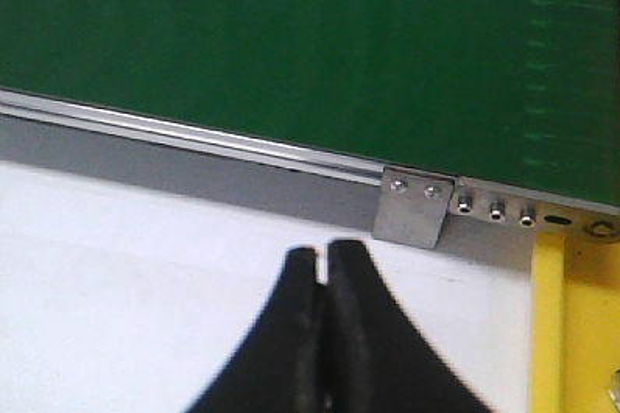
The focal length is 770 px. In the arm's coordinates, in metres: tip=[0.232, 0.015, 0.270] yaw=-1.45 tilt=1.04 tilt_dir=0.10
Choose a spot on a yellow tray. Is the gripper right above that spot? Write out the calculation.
Yellow tray: pixel (609, 303)
Spot straight below the gripper: below the picture
Offset right in the picture ~ 0.148 m
Offset up in the picture ~ 0.113 m
Picture right, in the arm's axes = (cos(yaw), sin(yaw)) = (cos(-1.45), sin(-1.45)) = (0.121, -0.993)
Picture up, in the arm's axes = (-sin(yaw), cos(yaw)) = (0.993, 0.121)
Move = offset right * picture right + offset up * picture up = 0.148 * (0.121, -0.993) + 0.113 * (0.993, 0.121) = (0.130, -0.133) m
Target = tip + move = (0.232, 0.015) + (0.130, -0.133) = (0.362, -0.118) m
Distance to move = sqrt(0.130**2 + (-0.133)**2) = 0.186 m
Lined up (within 0.02 m)? 0.186 >= 0.02, so no
